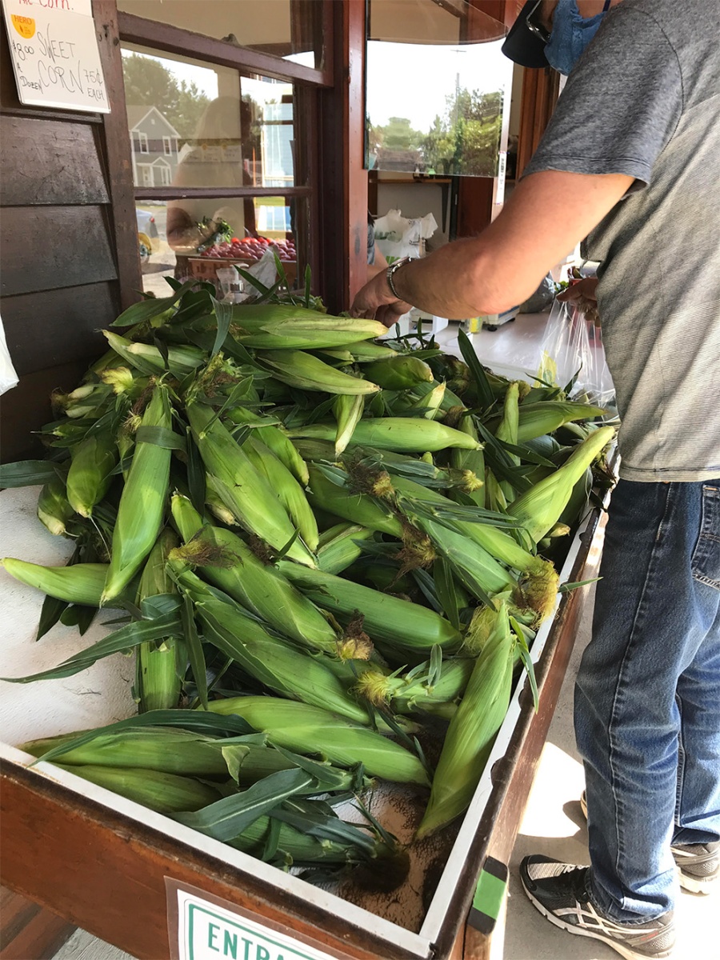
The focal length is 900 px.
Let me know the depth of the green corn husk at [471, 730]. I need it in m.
Around 0.895 meters.
